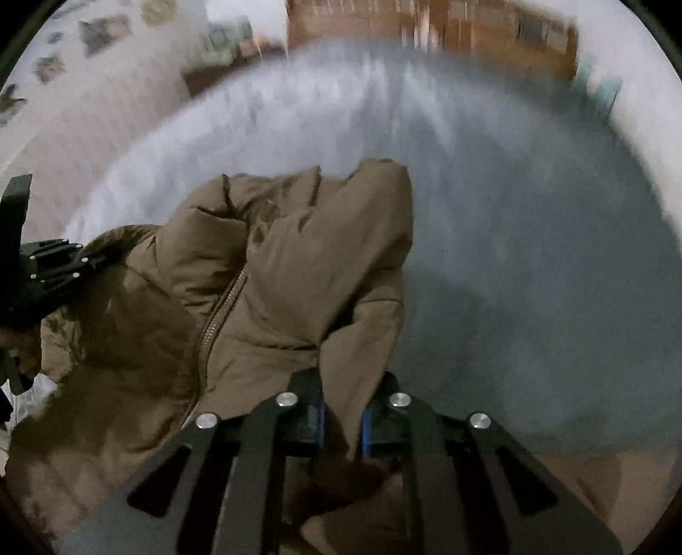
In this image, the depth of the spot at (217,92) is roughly 76.9cm.
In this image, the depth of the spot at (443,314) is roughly 24.7cm.
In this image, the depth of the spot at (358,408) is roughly 8.0cm.
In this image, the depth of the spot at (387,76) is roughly 65.0cm.
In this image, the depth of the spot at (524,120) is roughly 48.4cm.
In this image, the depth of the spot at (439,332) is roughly 23.9cm.
